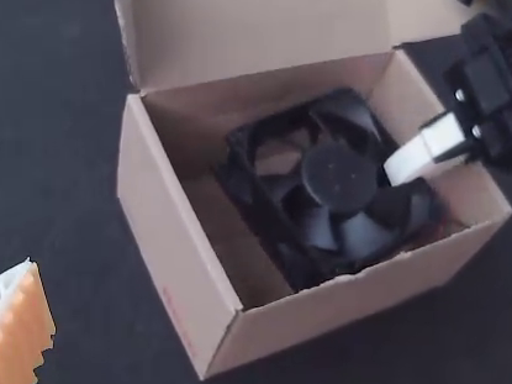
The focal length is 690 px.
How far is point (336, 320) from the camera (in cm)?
37.2
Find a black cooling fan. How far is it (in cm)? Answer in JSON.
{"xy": [327, 185], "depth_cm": 35.1}
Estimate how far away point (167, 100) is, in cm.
34.7
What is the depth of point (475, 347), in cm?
41.2
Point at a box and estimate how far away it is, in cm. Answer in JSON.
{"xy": [206, 271], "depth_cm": 28.7}
